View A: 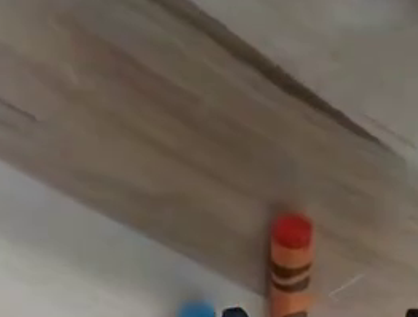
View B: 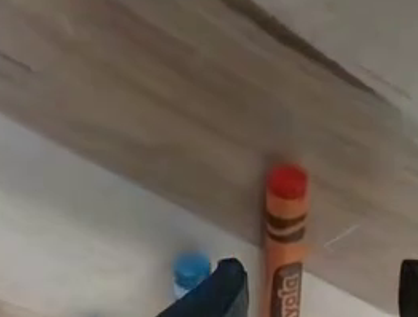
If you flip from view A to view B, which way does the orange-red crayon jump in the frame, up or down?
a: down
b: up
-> b
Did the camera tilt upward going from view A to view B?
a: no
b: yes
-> a
